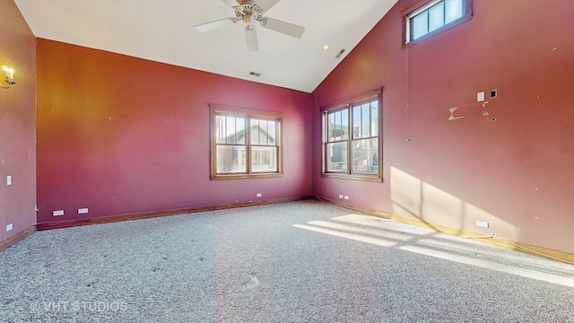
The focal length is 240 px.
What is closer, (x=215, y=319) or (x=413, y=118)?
(x=215, y=319)

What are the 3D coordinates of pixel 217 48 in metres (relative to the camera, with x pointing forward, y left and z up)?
(4.91, 1.44, 2.35)

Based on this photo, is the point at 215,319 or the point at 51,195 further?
the point at 51,195

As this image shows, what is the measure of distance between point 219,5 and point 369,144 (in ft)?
13.1

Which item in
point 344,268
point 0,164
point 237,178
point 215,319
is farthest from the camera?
point 237,178

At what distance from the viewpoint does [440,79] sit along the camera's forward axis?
3920 mm

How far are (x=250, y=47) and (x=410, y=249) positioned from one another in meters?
3.79

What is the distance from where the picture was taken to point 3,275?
241cm

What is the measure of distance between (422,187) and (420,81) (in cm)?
188

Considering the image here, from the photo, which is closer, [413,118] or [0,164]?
[0,164]

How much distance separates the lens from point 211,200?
557 centimetres

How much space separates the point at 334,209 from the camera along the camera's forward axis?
18.4 feet

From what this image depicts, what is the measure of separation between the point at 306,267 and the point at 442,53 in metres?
3.99

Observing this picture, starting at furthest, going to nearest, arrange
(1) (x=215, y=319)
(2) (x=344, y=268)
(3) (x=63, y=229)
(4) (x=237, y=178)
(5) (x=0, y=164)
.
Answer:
(4) (x=237, y=178) → (3) (x=63, y=229) → (5) (x=0, y=164) → (2) (x=344, y=268) → (1) (x=215, y=319)

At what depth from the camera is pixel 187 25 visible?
432cm

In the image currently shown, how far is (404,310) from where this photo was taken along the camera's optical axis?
1.84 metres

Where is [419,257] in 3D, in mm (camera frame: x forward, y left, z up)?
(2861, -1596, -1163)

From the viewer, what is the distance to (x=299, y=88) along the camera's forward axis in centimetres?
678

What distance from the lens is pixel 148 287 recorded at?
2195 millimetres

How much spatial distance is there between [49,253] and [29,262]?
0.92 ft

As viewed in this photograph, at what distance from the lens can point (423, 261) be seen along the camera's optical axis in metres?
2.75

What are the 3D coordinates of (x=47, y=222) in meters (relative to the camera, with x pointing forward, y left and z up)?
(4.09, 4.14, -1.06)

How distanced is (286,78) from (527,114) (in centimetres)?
474
